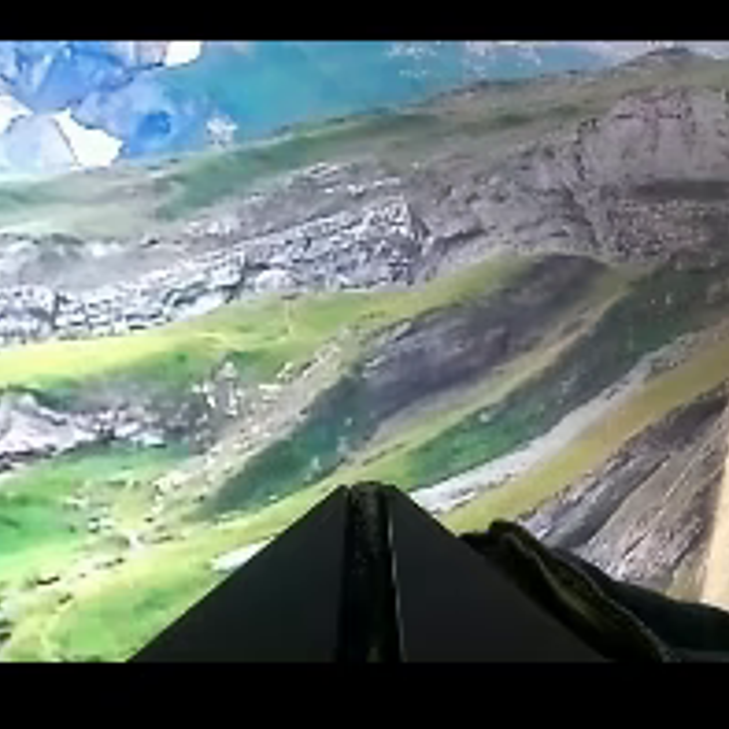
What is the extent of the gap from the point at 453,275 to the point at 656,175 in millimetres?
137

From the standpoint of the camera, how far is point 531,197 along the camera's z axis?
1.302 ft

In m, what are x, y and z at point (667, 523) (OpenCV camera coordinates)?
(0.135, 0.071, 0.398)

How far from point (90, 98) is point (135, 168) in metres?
0.03

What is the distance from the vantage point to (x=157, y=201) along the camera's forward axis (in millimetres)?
319

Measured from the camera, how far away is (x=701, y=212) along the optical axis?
0.45m

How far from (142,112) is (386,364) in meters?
0.13

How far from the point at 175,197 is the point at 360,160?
8.0cm

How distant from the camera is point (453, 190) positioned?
0.38 metres

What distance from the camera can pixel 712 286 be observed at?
44.2 centimetres

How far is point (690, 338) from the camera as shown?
427 millimetres

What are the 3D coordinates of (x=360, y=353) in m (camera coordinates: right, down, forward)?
(-0.001, -0.004, 0.344)

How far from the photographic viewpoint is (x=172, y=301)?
316mm

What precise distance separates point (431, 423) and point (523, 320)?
67mm

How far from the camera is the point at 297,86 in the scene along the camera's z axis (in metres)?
0.35

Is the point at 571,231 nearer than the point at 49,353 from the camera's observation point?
No

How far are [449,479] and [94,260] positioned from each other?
0.516ft

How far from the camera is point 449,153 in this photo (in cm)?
38.0

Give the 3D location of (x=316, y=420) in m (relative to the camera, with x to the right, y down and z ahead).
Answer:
(-0.018, 0.021, 0.331)
